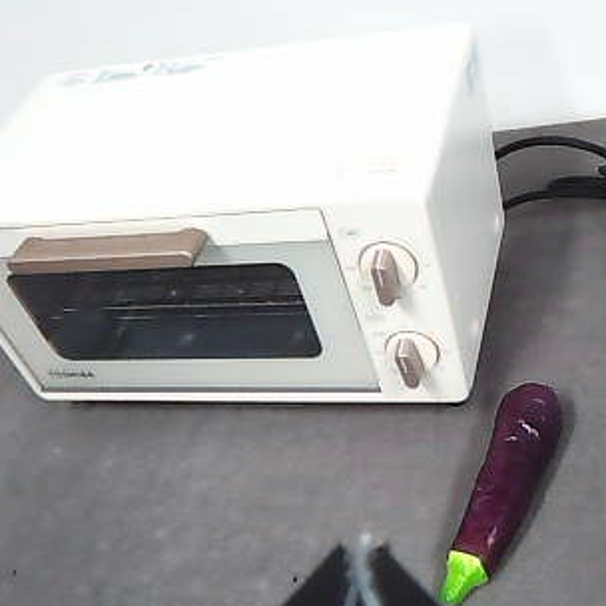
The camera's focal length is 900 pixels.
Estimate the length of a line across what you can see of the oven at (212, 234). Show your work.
True size: about 26.1 cm
Opposite edges: (193, 61), (232, 401)
Size in pixels = sqrt((232 - 193)^2 + (401 - 61)^2) = 342 px
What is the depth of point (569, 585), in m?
0.546
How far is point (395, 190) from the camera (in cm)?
51.7
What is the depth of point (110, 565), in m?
0.636
